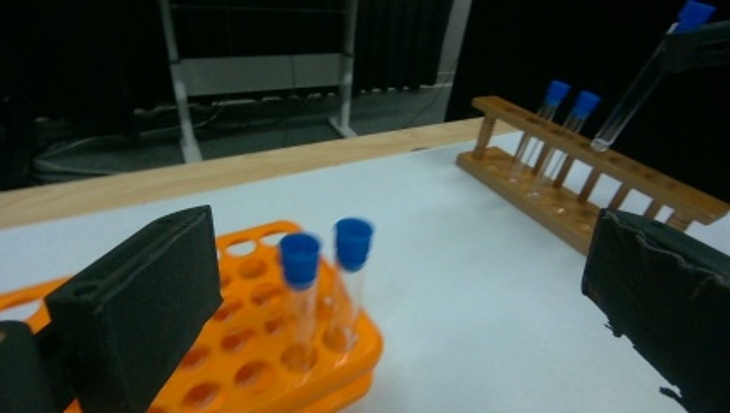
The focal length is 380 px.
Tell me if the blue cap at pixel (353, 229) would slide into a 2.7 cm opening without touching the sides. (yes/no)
Yes
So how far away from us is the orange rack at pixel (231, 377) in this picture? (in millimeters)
168 mm
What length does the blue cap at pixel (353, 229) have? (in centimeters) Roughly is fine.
2 cm
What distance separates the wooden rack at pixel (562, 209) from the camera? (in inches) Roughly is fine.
15 in
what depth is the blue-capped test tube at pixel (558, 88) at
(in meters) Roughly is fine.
0.35 m
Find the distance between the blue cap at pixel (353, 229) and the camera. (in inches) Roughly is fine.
6 in
